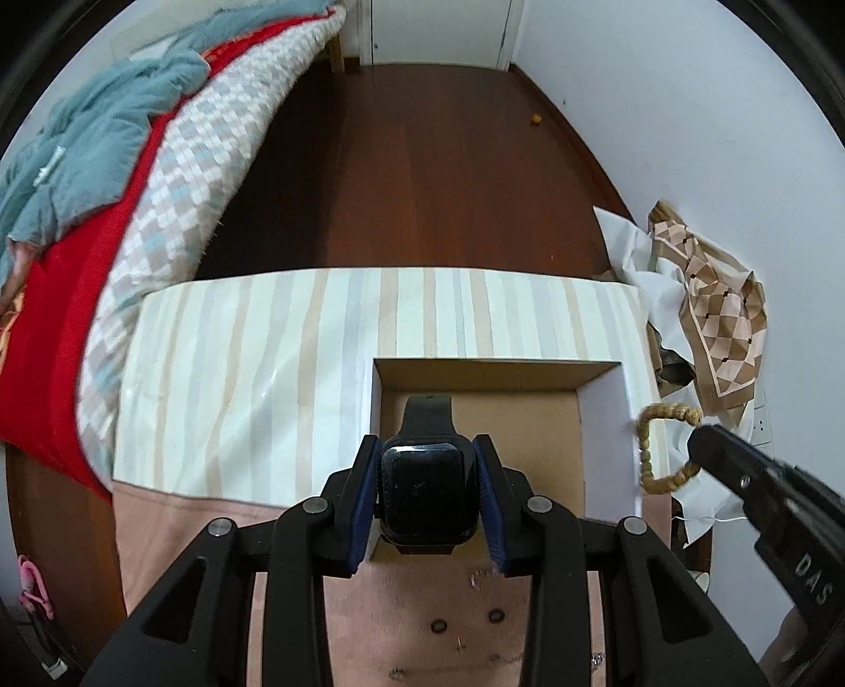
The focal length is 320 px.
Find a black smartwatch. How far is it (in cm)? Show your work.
Pixel: (426, 466)
Opposite edges: (377, 475), (477, 473)
Size in the image = √((477 - 377)² + (475 - 473)²) = 100 px
Physical size ≈ 3.3 cm
Distance = focal length · physical size / size in the image = 320 · 3.3 / 100 = 10.6 cm
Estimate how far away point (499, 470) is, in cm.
9.7
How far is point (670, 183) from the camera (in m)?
0.647
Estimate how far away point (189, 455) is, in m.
0.219
